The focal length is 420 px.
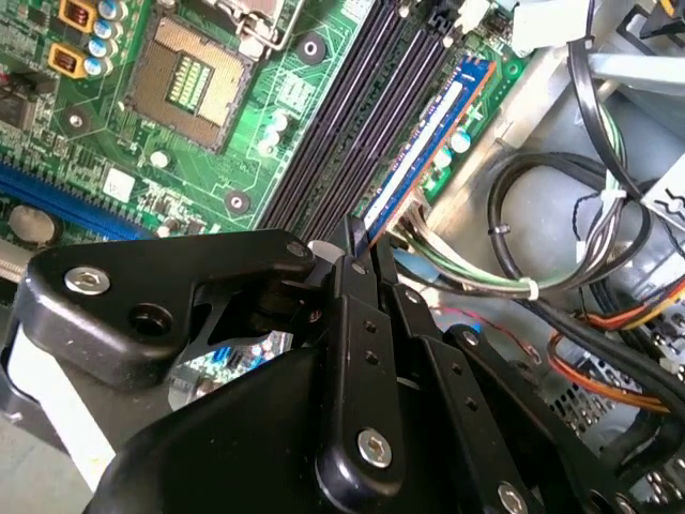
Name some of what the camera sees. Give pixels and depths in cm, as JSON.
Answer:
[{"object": "slim ram", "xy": [424, 145], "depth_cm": 14.1}]

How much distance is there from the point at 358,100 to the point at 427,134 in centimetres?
4.7

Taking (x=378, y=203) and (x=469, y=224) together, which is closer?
(x=378, y=203)

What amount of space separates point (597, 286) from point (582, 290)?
0.025 metres

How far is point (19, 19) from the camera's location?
0.540 ft

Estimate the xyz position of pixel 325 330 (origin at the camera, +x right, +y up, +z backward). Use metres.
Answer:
(-0.004, -0.018, -0.101)

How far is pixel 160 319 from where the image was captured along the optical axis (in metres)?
0.072

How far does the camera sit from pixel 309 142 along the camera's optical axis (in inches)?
7.22

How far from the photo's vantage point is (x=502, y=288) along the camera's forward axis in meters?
0.160

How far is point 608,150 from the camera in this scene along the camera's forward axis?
0.493ft

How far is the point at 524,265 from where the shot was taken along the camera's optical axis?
23.0 cm

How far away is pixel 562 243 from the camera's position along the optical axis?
0.726 ft

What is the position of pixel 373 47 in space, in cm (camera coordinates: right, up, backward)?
(1.3, 8.2, -16.6)

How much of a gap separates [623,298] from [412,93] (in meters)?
0.175

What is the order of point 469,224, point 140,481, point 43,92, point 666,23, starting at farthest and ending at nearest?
1. point 469,224
2. point 43,92
3. point 666,23
4. point 140,481

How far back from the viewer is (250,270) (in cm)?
9.6

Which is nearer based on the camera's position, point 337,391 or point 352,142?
point 337,391
